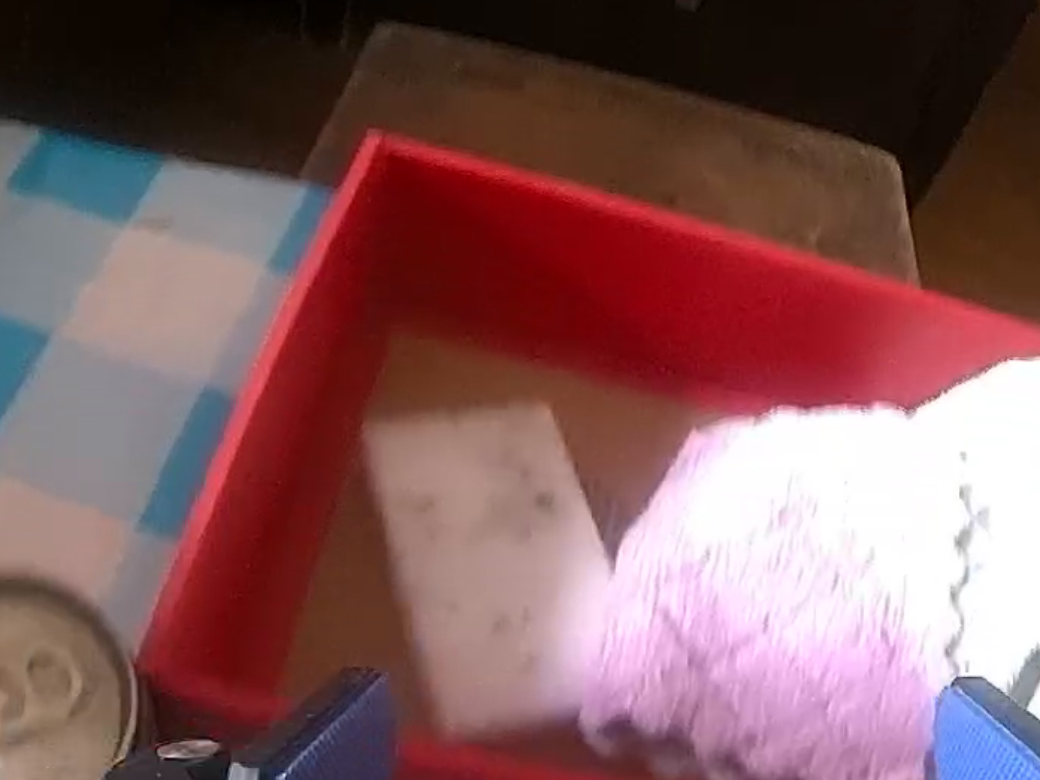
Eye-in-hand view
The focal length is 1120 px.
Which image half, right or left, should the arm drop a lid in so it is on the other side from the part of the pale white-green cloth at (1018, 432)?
left
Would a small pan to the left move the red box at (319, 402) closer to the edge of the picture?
no
